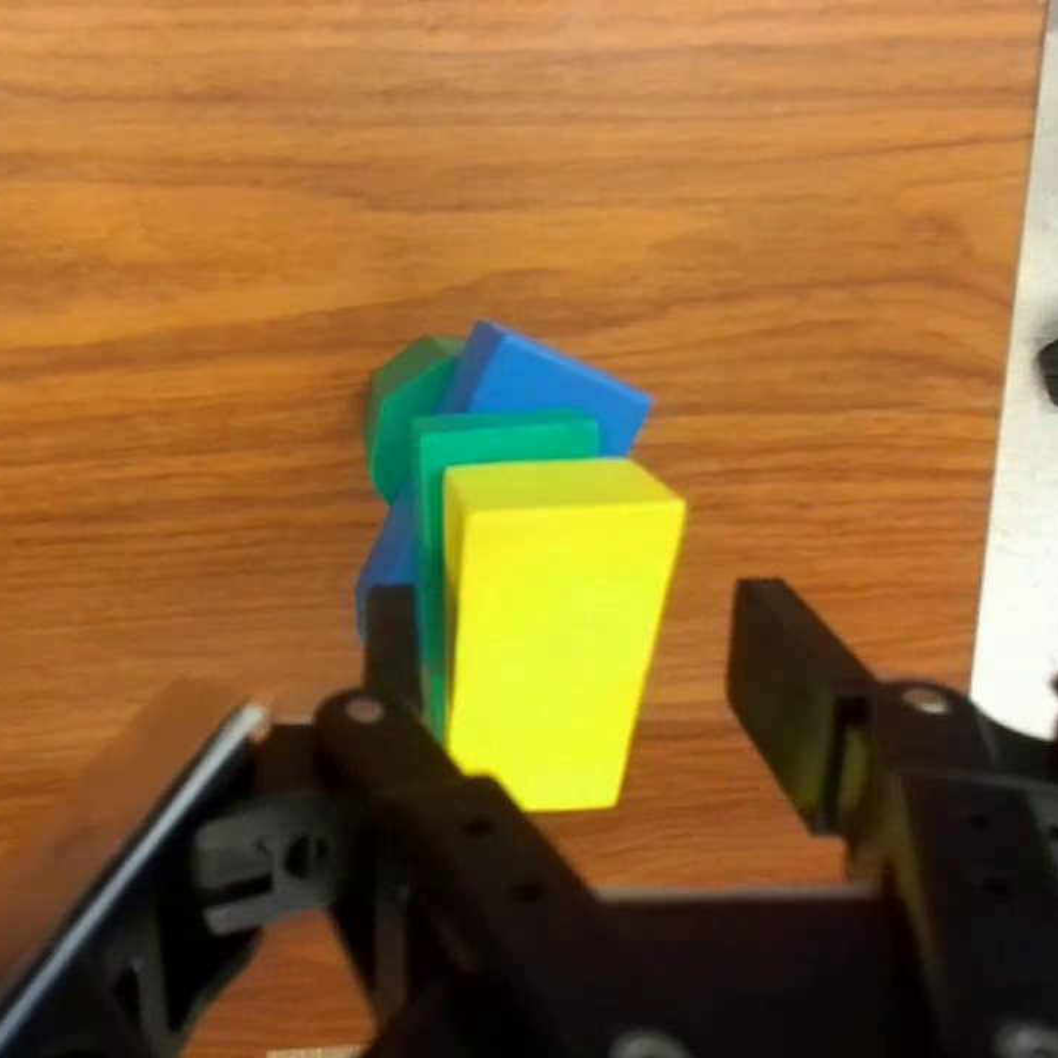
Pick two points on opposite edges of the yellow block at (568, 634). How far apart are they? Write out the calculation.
Physical size: about 3.1 cm
Edges: (448, 636), (656, 633)
Size in the image = sqrt((656 - 448)^2 + (636 - 633)^2) = 208 px
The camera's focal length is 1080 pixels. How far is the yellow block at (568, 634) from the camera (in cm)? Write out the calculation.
Depth = focal length * physical size / size in the image = 1080 * 3.1 / 208 = 16.1 cm
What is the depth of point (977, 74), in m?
0.236
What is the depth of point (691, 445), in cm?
25.6
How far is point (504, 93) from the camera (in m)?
0.232
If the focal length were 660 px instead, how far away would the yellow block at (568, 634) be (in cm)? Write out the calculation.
Depth = focal length * physical size / size in the image = 660 * 3.1 / 208 = 9.8 cm
